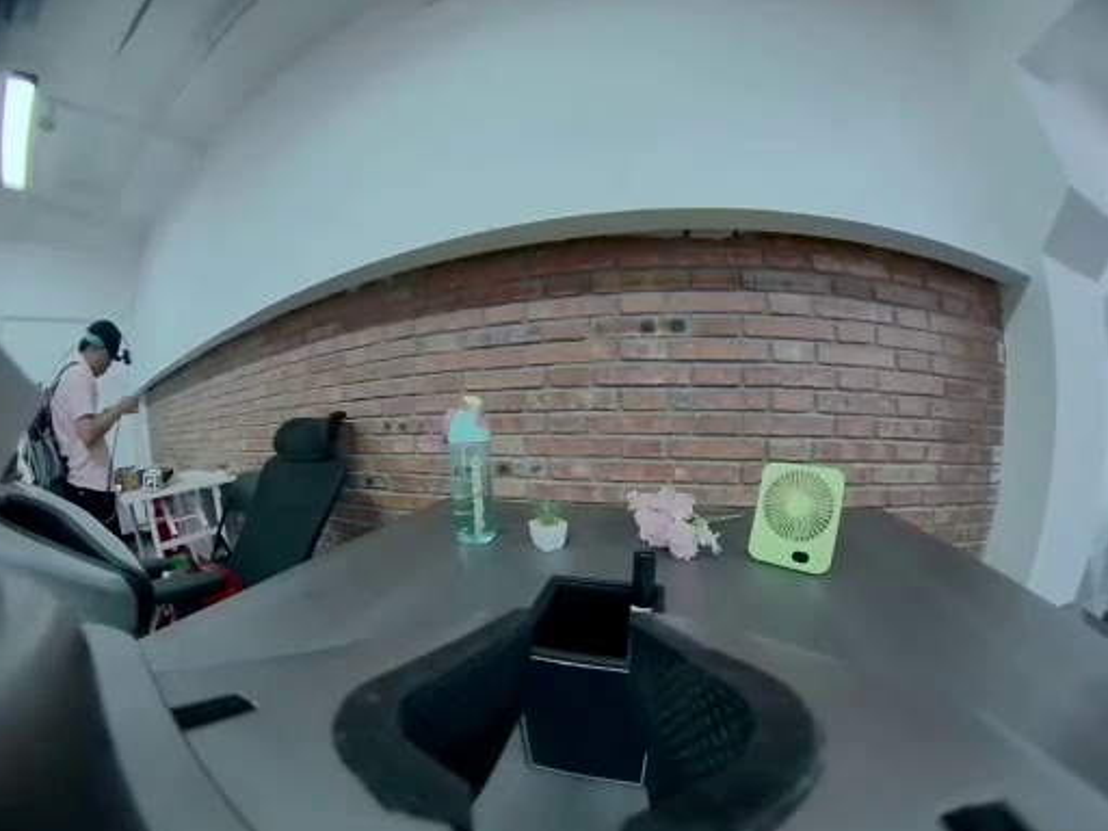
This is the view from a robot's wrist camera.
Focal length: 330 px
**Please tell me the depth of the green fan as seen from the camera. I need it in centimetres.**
46.4 cm.

